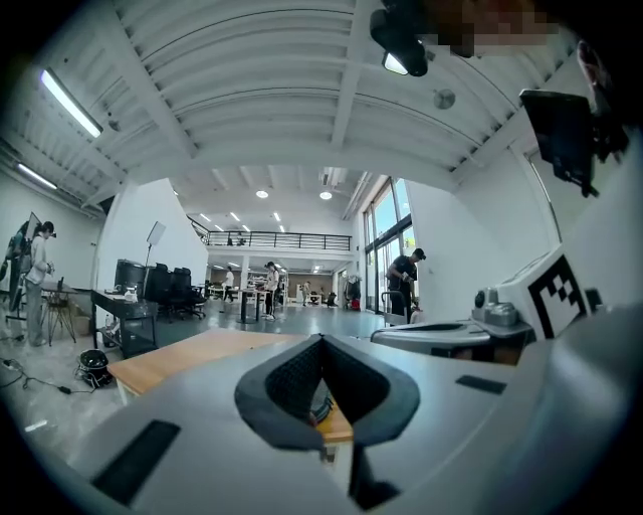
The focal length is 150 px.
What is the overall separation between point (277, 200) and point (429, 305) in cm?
677.3

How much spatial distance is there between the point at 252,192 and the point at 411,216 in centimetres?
666.4

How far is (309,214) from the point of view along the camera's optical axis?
6.667 metres

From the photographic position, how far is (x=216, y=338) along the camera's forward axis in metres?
1.009

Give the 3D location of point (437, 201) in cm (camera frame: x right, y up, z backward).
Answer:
(222.5, 110.1, -231.5)

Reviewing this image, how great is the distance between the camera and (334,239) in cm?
670.1

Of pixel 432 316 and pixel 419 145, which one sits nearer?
pixel 419 145

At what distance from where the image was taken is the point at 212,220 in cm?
674.4

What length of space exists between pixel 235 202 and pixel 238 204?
0.202 metres

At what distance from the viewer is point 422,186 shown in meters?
2.698

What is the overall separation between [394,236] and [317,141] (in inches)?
144.50

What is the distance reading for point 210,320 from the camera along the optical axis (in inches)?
120.61

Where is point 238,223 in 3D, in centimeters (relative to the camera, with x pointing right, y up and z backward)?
(-394.2, 177.6, -677.5)

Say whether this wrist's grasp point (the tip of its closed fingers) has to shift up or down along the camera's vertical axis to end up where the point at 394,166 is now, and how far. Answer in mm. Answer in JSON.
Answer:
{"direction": "up", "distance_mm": 1315}

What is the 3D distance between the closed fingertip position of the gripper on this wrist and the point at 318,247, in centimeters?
648.1

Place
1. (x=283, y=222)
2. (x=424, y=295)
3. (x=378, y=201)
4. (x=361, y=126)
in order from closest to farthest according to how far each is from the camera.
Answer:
(x=361, y=126), (x=424, y=295), (x=378, y=201), (x=283, y=222)

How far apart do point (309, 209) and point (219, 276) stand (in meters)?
5.622

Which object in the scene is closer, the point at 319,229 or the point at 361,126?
the point at 361,126

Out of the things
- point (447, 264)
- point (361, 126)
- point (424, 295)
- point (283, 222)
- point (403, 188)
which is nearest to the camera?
point (361, 126)

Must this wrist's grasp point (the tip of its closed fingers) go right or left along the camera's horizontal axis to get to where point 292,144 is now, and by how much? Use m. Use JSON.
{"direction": "left", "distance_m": 0.337}

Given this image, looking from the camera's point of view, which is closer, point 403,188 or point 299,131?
point 299,131

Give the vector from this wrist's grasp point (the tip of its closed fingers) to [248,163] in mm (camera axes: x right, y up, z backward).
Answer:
(-930, 1317, -1562)

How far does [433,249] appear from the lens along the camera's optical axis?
8.031 feet

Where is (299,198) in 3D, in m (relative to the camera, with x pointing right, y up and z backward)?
(-0.890, 2.819, -6.610)

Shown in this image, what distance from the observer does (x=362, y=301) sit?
6031 mm

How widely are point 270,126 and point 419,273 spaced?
3.538m

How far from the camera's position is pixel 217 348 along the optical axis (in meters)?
0.833
